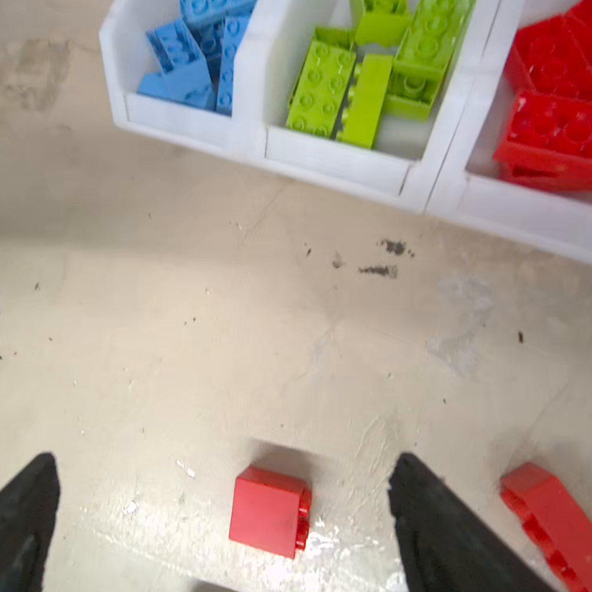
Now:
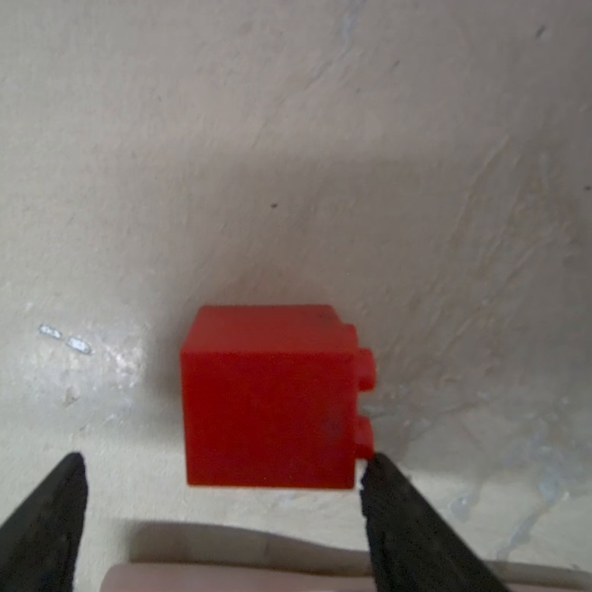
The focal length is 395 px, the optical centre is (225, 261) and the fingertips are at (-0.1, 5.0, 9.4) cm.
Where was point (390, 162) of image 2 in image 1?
[331, 415]
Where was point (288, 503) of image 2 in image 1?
[275, 585]
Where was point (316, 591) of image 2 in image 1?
out of view
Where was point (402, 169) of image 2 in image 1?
[335, 420]
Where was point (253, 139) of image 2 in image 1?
[276, 396]
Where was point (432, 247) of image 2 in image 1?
[348, 458]
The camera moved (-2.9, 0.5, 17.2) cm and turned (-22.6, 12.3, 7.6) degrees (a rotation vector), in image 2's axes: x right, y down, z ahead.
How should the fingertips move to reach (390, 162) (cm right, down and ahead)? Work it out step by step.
Match in image 1: (331, 415)
Lens distortion: small
With the camera's turn undone = (331, 415) rotated by (22.6, -12.3, -7.6) degrees = (247, 241)
Shift in x = 247 - 390 = -143 px
Pixels from centre = 247 - 225 = 22 px
Depth = (focal length * move right - pixels from centre * move ahead) / shift = (395 * (-2.9) - 22 * 17.2) / (-143) = (-1145.5 - 378.4) / (-143) = -1523.9 / (-143) = 10.7 cm
Right of the camera ~ 4.5 cm
Down from the camera ~ -2.5 cm
Offset = (right, down, depth) - fingertips = (4.5, -2.5, 10.7) - (-0.1, 5.0, 9.4) = (4.6, -7.5, 1.3) cm
Would the fingertips close on that exact spot? no
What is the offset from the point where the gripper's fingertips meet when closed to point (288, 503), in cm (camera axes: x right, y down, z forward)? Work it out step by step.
Match in image 1: (275, 585)
Lens distortion: small, but non-square pixels can throw off triangulation
Depth by eye ~ 12.5 cm
Right of the camera ~ 2.0 cm
Down from the camera ~ 7.2 cm
Offset = (right, down, depth) - fingertips = (2.0, 7.2, 12.5) - (-0.1, 5.0, 9.4) = (2.1, 2.2, 3.1) cm
Would the fingertips close on that exact spot? no
